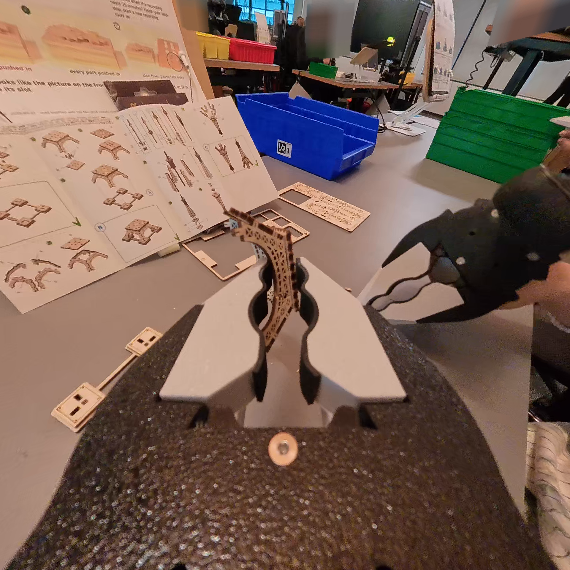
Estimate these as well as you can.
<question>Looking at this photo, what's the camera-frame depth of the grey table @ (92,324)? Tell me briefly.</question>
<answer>Roughly 22.1 cm from the viewpoint.</answer>
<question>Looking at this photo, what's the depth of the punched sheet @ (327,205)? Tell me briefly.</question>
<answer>Roughly 44.8 cm from the viewpoint.</answer>
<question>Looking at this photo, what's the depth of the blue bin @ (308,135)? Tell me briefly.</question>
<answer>Roughly 50.1 cm from the viewpoint.</answer>
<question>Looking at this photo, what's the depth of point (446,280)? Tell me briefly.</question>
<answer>Roughly 22.5 cm from the viewpoint.</answer>
